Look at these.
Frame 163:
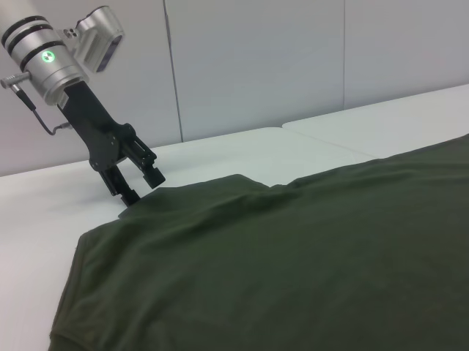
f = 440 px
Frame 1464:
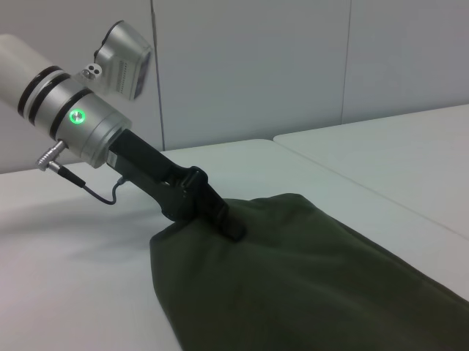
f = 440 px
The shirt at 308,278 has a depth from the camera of 15.8 in.
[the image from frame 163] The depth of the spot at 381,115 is 36.3 in.
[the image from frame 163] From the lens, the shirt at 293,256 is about 15.6 in away.
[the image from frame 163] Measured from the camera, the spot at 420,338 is 11.2 in away.
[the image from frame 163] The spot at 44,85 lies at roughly 20.4 in from the camera.
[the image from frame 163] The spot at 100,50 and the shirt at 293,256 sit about 14.5 in from each other.
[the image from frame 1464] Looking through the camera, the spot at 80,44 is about 26.9 in away.
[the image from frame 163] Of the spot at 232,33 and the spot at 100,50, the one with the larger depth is the spot at 232,33.
